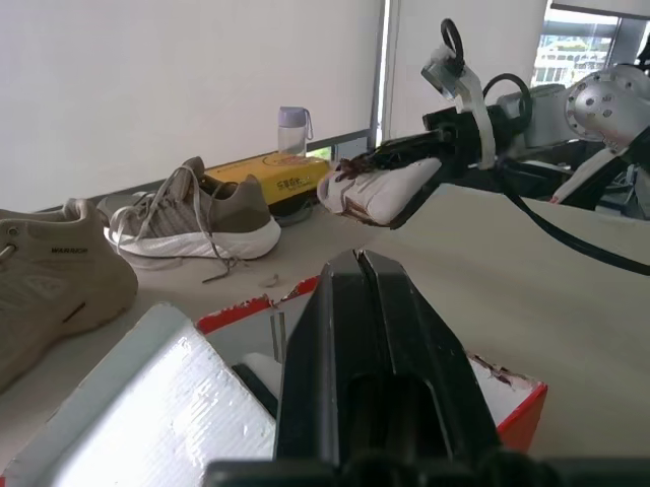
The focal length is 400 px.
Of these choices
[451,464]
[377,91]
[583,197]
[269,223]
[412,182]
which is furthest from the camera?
[377,91]

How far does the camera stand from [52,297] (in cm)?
32.1

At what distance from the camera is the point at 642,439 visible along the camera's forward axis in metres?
0.273

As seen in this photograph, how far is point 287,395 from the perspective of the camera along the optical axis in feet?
0.210

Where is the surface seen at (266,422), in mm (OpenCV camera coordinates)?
(-27, 84, 188)

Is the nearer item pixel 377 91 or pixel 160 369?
pixel 160 369

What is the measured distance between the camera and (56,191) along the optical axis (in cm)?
62.3

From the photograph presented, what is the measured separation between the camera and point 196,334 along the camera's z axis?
246mm

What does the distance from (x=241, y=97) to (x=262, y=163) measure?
1.056 ft

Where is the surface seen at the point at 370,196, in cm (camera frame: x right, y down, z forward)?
(3.9, -4.1, 33.5)

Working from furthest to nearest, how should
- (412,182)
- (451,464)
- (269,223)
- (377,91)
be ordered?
1. (377,91)
2. (269,223)
3. (412,182)
4. (451,464)

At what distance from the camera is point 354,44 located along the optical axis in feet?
3.862

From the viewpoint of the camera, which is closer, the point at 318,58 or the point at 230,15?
the point at 230,15

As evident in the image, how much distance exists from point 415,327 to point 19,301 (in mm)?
345

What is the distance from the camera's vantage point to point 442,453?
0.198ft

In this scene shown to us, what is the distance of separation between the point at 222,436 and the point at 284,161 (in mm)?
514

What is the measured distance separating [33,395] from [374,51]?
49.72 inches

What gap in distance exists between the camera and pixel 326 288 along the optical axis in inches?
2.92

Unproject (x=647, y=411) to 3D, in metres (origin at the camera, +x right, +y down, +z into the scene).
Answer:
(0.241, 0.124, 0.293)

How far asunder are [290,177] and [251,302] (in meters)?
0.350

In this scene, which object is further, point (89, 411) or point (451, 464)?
point (89, 411)

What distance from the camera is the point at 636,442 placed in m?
0.270

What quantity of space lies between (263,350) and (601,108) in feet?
1.110
